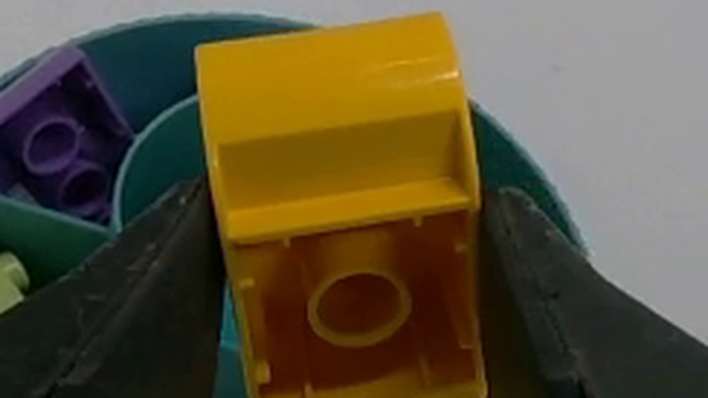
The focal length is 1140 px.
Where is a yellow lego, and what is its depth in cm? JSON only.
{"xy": [335, 129], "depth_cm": 13.4}
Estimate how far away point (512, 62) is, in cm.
43.0
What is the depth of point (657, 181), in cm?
40.8
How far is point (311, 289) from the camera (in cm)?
14.1
